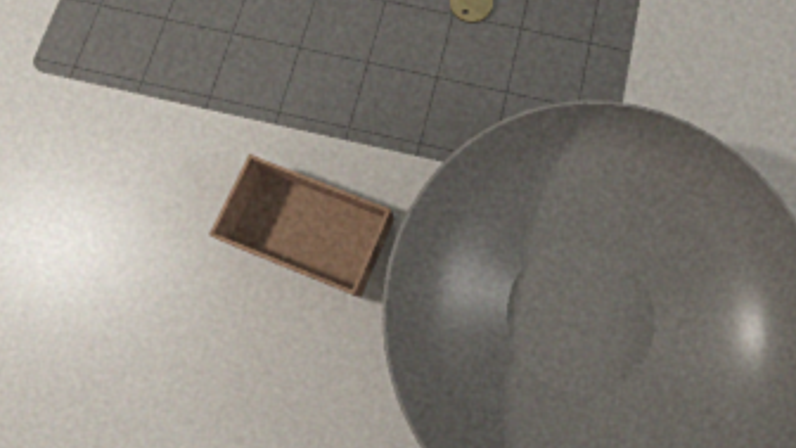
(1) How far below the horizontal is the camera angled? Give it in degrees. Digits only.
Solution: 79
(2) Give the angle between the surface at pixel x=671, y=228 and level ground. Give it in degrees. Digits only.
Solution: 29
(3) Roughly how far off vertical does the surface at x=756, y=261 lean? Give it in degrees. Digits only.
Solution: 42
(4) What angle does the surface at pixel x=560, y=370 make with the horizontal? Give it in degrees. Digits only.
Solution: 0
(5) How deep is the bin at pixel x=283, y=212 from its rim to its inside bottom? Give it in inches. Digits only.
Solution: 1.0
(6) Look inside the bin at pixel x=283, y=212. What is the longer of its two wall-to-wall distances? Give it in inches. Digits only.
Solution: 3.1
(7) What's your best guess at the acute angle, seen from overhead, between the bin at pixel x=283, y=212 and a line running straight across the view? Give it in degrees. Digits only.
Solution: 23
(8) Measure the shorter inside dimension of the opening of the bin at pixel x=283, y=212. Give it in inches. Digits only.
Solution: 1.7
